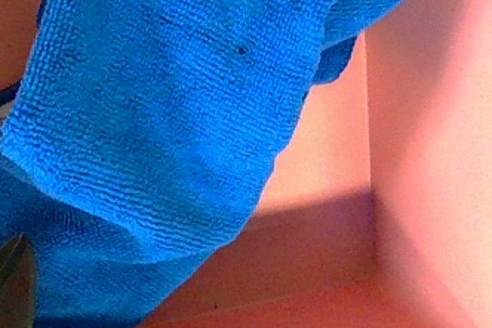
Determine the axial distance between the fingertips and the blue towel @ (193, 85).
A. 229 millimeters
B. 110 millimeters
C. 158 millimeters
D. 330 millimeters
B.
Would you say the salmon-pink bin @ (445, 85) is less than 150 millimeters from the gripper's fingertips?
A. No
B. Yes
A.
Left or right of the gripper: the blue towel @ (193, 85)?
A. left
B. right
A.
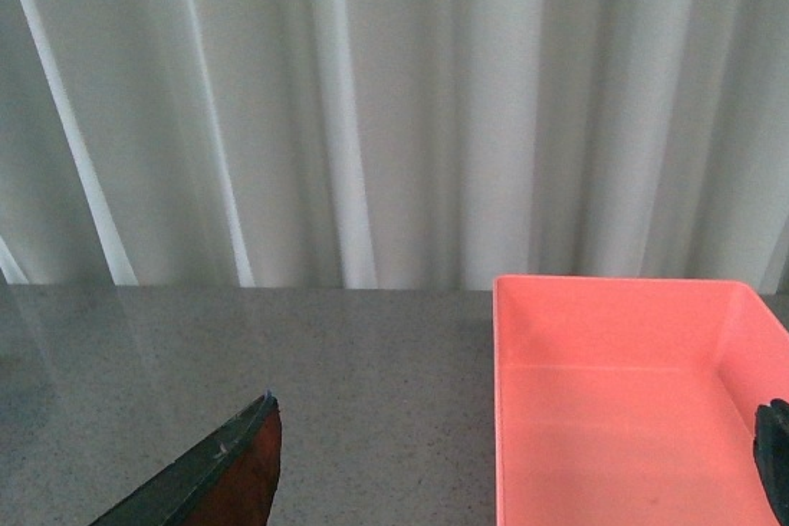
Determine the axial distance between the fingertips and the bin @ (499, 436).
A. 194 millimeters
B. 131 millimeters
A.
